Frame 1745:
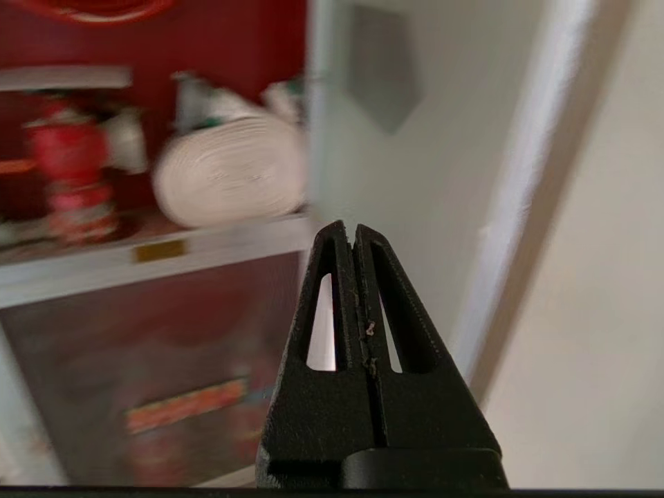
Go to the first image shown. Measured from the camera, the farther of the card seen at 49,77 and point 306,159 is point 306,159.
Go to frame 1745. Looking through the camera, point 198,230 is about 79.5 cm away.
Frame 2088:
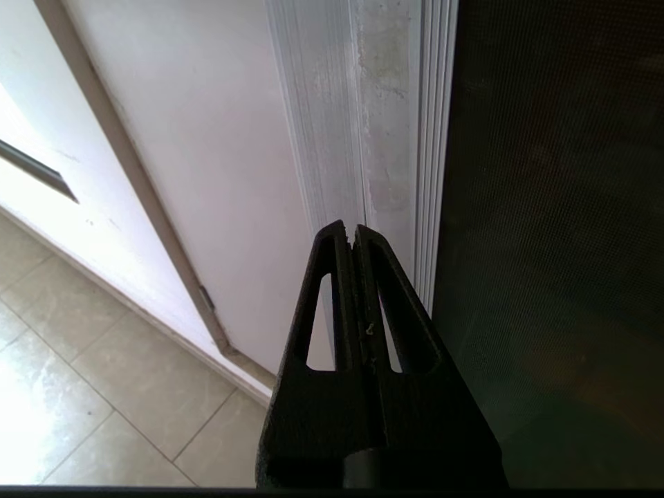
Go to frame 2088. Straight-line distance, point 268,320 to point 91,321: 106.4 cm.
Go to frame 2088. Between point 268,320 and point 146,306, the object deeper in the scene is point 146,306.
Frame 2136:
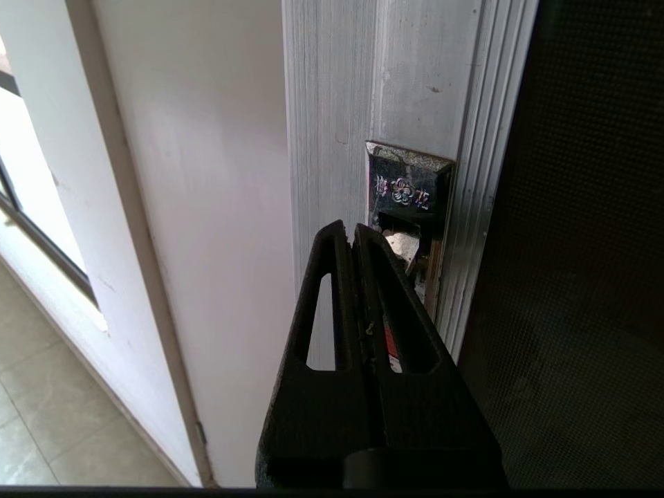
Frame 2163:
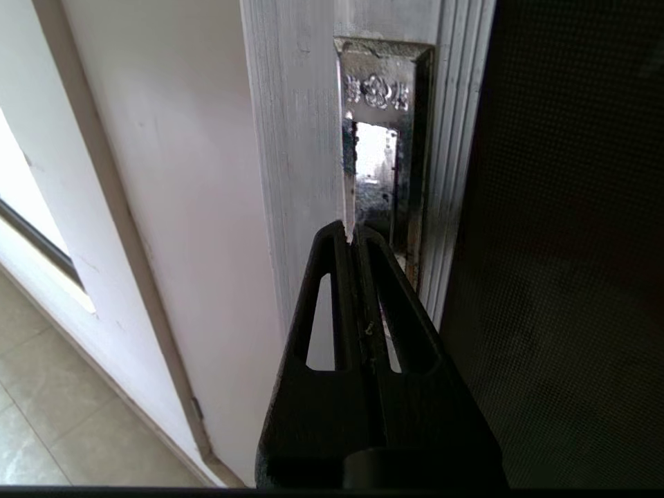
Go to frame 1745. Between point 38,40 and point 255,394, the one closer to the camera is point 38,40.
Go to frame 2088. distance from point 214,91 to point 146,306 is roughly 119.1 cm
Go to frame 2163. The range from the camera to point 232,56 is 41.5 cm.
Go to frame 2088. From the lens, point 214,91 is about 55.8 cm away.
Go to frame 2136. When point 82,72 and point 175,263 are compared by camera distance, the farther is point 175,263.
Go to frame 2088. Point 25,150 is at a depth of 147.8 cm.
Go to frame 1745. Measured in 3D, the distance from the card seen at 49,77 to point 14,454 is 72.8 cm.
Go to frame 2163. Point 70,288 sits 142.3 cm from the camera.
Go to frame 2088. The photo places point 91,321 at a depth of 169.0 cm.
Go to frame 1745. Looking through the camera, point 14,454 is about 85.0 cm away.
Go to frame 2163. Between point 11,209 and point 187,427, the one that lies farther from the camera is point 11,209.
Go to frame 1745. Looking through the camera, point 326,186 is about 77.1 cm away.
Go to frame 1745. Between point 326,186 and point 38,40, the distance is 50.0 cm.
